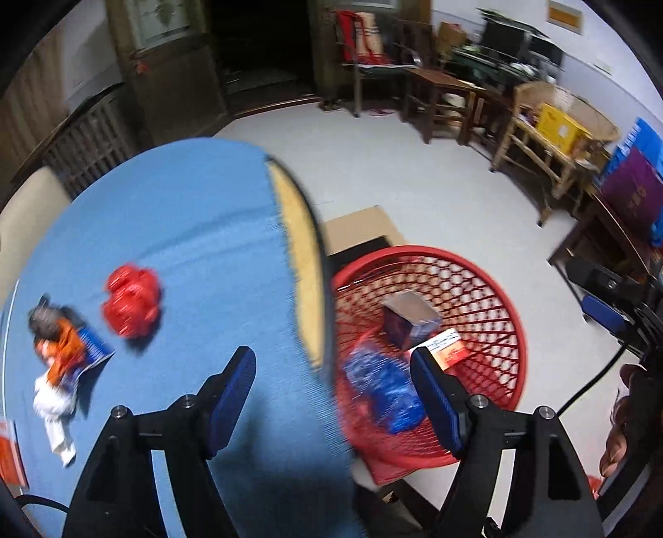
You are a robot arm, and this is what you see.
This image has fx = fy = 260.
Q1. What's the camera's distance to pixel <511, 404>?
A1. Around 18.5cm.

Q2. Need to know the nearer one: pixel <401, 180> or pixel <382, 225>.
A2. Pixel <382, 225>.

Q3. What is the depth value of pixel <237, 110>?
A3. Around 205.5cm.

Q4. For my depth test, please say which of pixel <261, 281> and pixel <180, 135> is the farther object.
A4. Pixel <180, 135>.

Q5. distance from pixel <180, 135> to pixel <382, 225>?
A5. Around 186.4cm.

